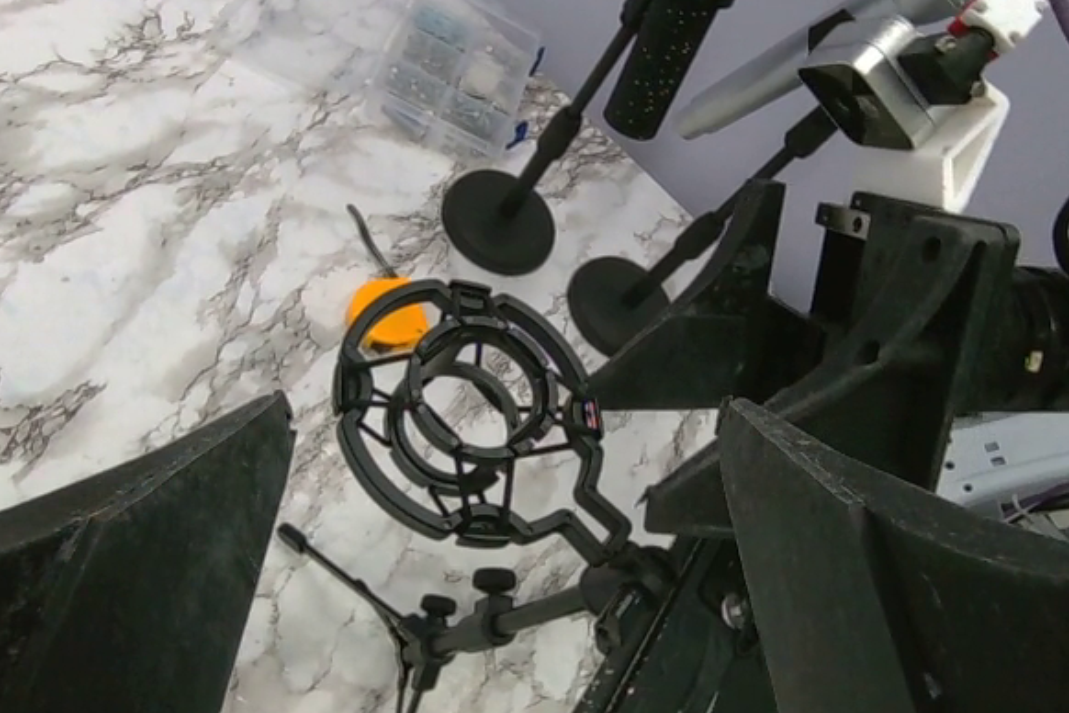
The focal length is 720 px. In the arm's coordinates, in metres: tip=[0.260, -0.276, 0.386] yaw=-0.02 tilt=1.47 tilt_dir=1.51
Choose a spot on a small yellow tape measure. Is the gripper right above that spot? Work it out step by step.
Small yellow tape measure: pixel (401, 331)
Going straight down, the gripper lands at: (269, 664)
Gap right in the image ≈ 0.049 m
Gap up in the image ≈ 0.233 m
Image right, in the arm's axes = (cos(yaw), sin(yaw)) = (cos(-0.02), sin(-0.02)) = (1.000, -0.020)
Image up, in the arm's axes = (-sin(yaw), cos(yaw)) = (0.020, 1.000)
Move = gap right · image right + gap up · image up = 0.049 · (1.000, -0.020) + 0.233 · (0.020, 1.000) = (0.054, 0.232) m
Goal = tip + move = (0.260, -0.276) + (0.054, 0.232) = (0.314, -0.044) m
Length of the move = √(0.054² + 0.232²) = 0.238 m
Lined up (within 0.02 m)? 0.238 ≥ 0.02, so no
